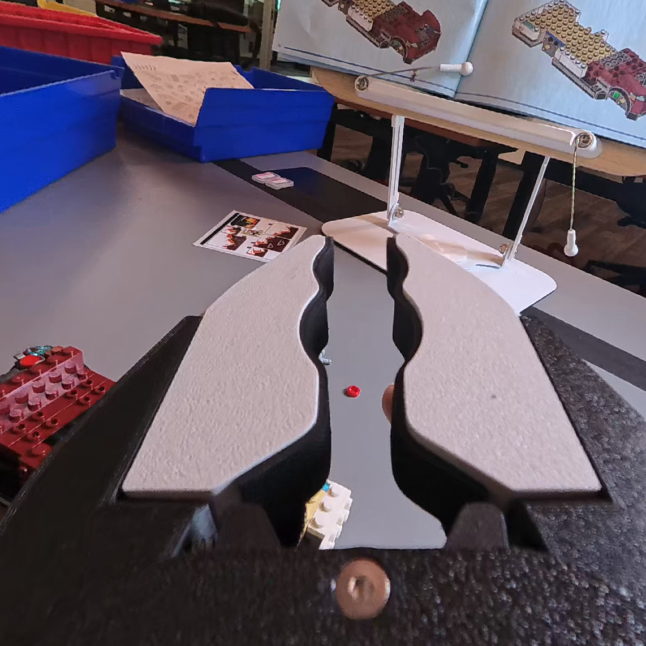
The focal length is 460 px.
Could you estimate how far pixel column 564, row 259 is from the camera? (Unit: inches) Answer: 69.3 in.
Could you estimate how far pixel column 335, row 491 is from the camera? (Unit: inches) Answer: 8.2 in.
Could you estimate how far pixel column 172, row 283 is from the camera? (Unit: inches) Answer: 14.4 in.
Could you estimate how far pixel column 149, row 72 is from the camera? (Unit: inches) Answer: 26.5 in.
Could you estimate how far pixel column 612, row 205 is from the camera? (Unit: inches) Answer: 149.0 in.
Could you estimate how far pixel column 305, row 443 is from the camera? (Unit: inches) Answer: 2.9 in.
